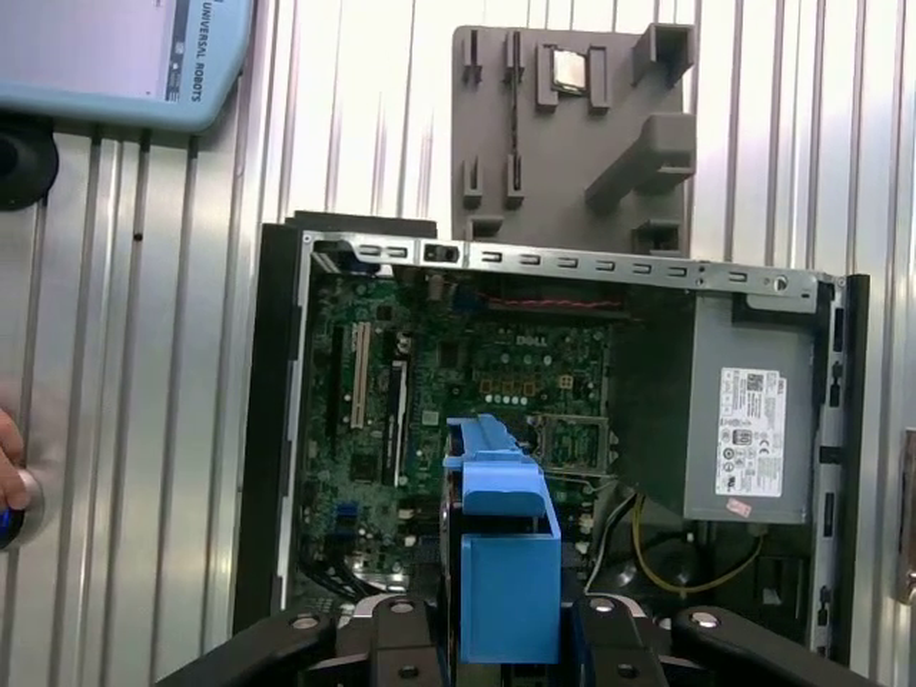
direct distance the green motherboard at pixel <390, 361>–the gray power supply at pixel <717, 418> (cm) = 25
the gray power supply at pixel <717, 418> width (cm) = 13
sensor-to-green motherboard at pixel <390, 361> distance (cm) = 47
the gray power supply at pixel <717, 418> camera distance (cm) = 35
